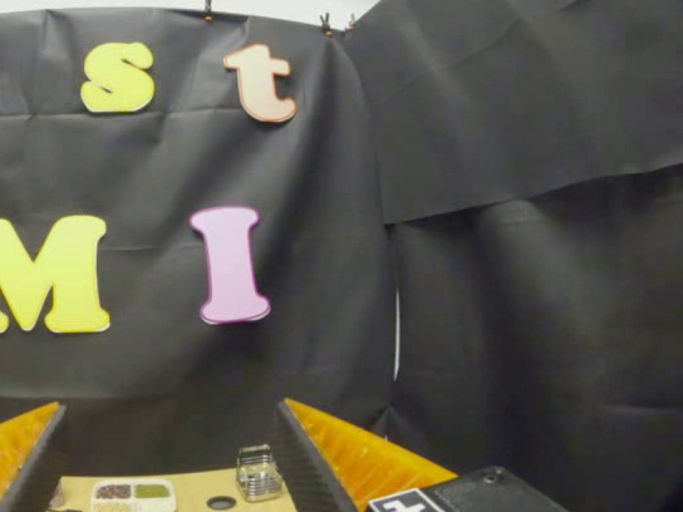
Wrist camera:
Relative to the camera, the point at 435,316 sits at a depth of 98.7 cm.
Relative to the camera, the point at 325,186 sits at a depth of 110.8 cm.
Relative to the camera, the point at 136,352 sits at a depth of 81.1 cm.
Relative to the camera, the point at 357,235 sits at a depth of 111.2 cm.
